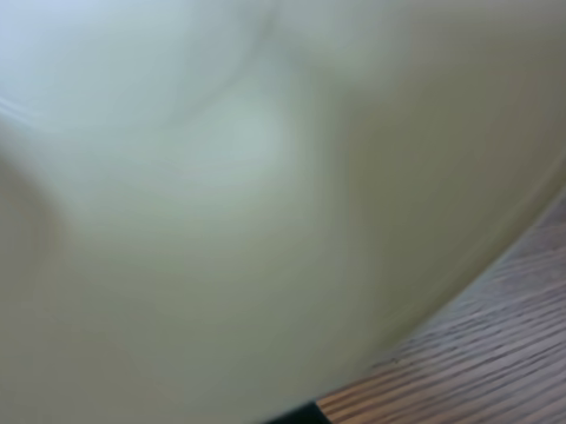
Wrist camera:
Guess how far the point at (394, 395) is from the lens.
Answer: 7.4 inches
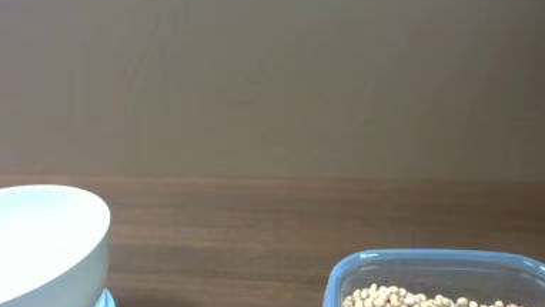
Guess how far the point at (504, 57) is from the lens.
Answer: 21.7 inches
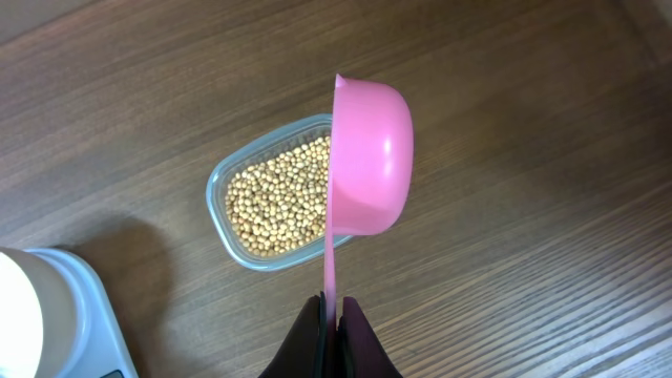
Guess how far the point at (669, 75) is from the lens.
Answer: 15.4 inches
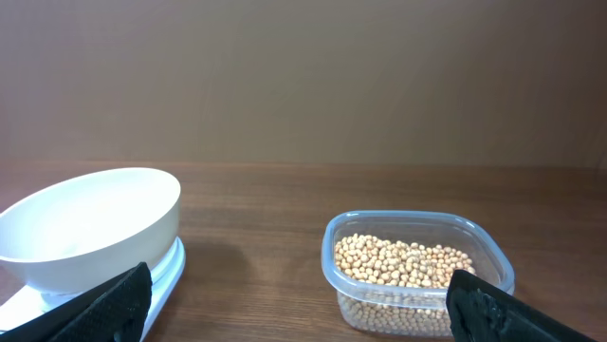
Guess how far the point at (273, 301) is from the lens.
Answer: 12.6 inches
